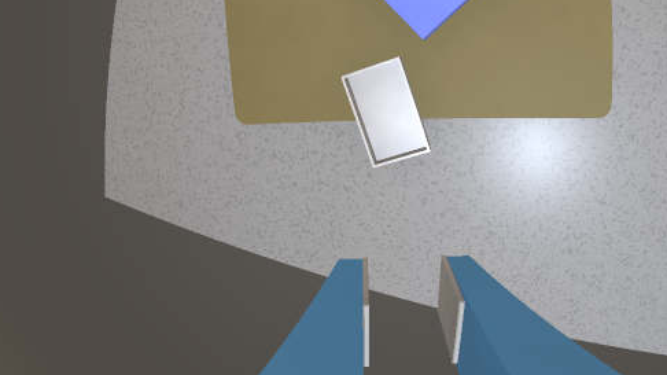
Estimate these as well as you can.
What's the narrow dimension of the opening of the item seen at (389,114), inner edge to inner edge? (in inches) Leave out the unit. 2.0
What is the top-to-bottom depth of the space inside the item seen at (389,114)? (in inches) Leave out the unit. 0.6
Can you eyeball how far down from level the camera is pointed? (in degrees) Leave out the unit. 66
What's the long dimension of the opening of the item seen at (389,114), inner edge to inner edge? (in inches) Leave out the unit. 3.3
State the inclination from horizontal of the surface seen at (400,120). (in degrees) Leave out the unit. 0
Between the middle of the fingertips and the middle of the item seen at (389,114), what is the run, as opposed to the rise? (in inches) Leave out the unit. 1.7
